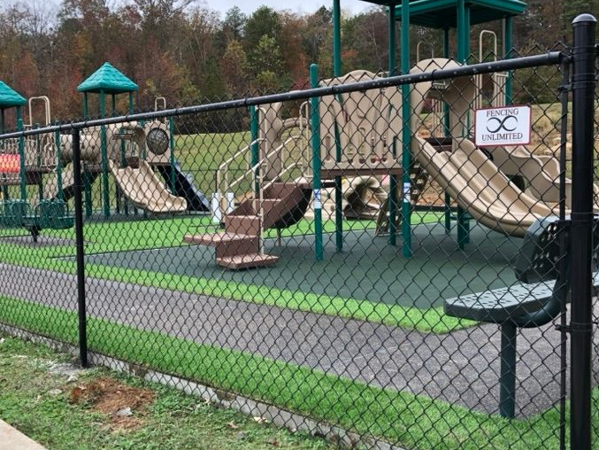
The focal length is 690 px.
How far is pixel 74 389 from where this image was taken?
12.9 feet

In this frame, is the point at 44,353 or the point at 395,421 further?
the point at 44,353

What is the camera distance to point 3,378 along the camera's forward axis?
4275 mm

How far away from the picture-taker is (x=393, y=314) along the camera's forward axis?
582cm

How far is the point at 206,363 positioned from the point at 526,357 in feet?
6.78

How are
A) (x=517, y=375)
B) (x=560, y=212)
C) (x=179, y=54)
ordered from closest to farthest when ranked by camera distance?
(x=560, y=212) → (x=517, y=375) → (x=179, y=54)

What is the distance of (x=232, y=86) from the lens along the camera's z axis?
5238 centimetres

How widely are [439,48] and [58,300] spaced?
39774mm

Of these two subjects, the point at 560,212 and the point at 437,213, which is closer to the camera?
the point at 560,212

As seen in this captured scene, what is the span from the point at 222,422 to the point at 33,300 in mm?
3806

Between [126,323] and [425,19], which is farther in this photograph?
[425,19]

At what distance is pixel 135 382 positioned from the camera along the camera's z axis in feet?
13.5

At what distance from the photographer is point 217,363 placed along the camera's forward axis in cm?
426

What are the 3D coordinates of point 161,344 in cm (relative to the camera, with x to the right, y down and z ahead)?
(-96, 83, 477)

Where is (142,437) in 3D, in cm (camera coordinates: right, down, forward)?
(-76, 102, 328)

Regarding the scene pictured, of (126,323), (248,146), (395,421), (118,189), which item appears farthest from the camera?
(118,189)

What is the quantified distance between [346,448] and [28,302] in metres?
4.36

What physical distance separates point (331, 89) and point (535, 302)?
4.65 feet

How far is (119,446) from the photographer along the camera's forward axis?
125 inches

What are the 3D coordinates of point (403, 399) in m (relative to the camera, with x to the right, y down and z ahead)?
(0.52, 0.87, 3.46)

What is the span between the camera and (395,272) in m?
8.47

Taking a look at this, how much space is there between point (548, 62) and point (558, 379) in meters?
2.26

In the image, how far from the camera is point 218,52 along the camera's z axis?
2186 inches
